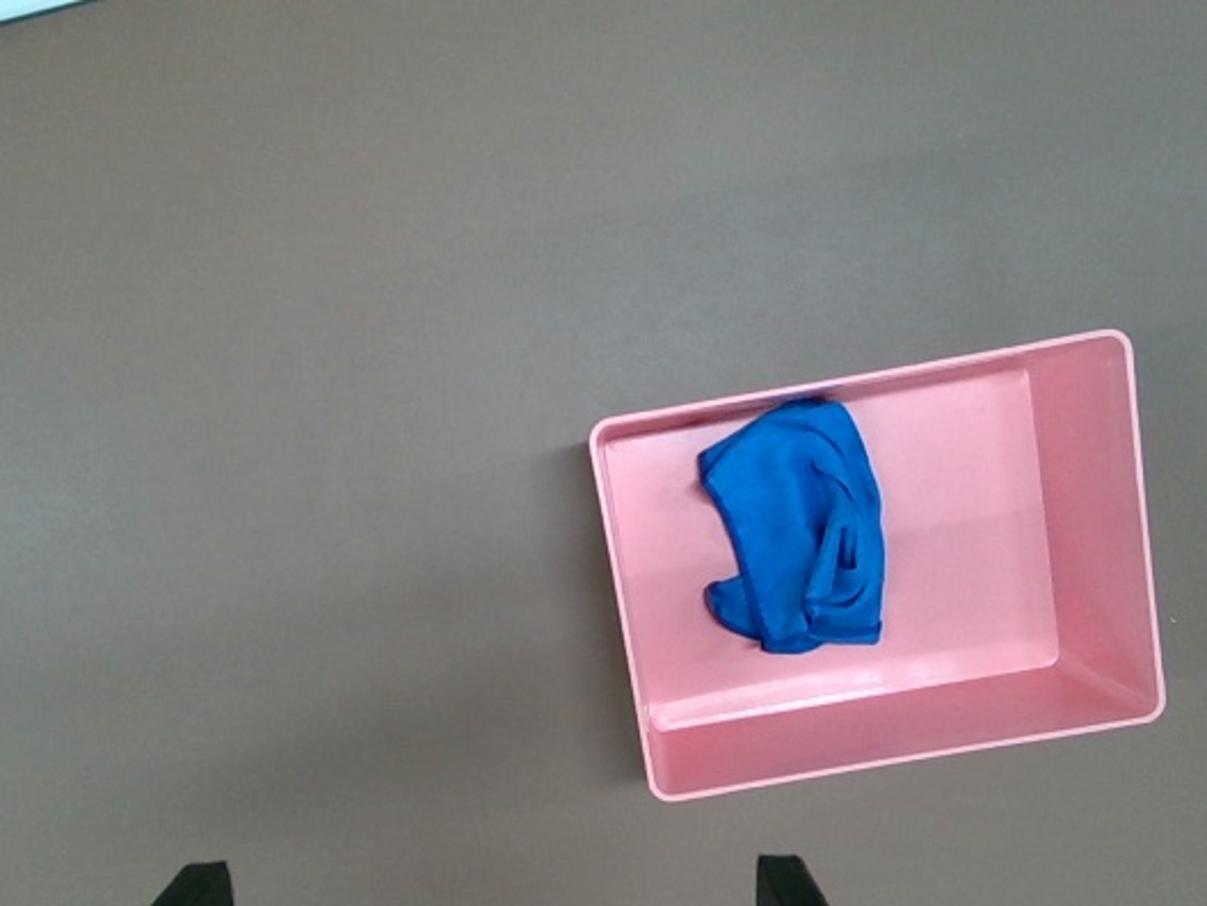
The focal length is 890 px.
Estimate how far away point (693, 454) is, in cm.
62.2
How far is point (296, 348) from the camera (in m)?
0.620
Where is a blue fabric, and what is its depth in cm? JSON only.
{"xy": [789, 481], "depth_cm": 59.6}
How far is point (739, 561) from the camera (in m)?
0.621
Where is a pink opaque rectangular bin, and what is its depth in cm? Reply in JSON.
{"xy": [1002, 451], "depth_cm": 61.7}
